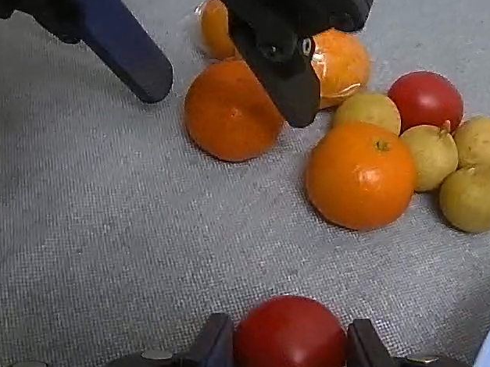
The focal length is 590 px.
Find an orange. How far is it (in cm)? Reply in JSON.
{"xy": [359, 172], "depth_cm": 19.5}
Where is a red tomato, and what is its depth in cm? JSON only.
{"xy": [290, 345], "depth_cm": 14.9}
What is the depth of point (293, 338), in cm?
15.0
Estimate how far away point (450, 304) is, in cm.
19.4
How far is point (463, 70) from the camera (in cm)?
27.7
